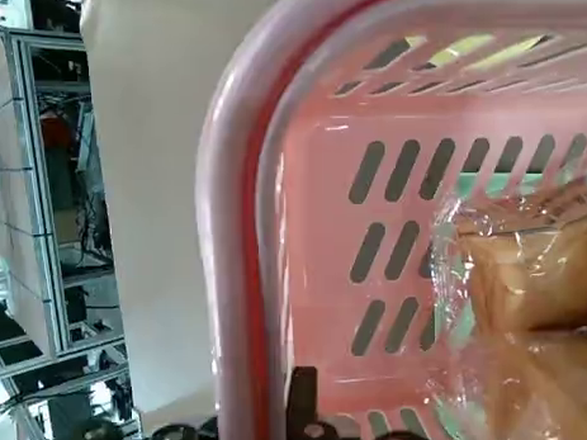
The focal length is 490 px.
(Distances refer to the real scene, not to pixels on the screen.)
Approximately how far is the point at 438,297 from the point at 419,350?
35 millimetres

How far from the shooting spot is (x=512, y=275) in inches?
10.52

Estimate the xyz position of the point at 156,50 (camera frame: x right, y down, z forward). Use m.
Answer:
(-0.257, -0.320, 0.930)

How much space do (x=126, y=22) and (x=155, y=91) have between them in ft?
0.642

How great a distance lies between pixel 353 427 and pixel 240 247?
0.621ft

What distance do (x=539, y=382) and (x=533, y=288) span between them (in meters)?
0.050

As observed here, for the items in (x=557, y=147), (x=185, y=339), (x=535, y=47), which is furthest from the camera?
(x=185, y=339)

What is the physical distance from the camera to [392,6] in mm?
88

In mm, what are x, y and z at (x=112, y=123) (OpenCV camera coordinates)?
(-425, -227, 1170)

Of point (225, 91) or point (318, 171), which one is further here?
point (318, 171)

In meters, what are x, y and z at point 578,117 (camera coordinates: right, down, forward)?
(0.151, -0.054, 0.250)

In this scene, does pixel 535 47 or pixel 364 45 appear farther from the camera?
pixel 535 47

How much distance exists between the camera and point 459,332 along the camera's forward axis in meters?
0.292

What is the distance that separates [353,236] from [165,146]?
0.745 metres

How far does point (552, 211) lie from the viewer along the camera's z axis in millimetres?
265

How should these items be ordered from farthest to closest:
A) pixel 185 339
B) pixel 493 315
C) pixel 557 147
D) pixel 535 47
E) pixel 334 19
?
pixel 185 339 → pixel 493 315 → pixel 557 147 → pixel 535 47 → pixel 334 19

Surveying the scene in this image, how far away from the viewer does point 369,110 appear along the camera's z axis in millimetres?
250

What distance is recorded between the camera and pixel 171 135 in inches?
36.23

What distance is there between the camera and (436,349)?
0.296 meters

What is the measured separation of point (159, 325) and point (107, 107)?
1.746 feet

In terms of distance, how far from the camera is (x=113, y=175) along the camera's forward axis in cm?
120.4

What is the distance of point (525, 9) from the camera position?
0.089 meters
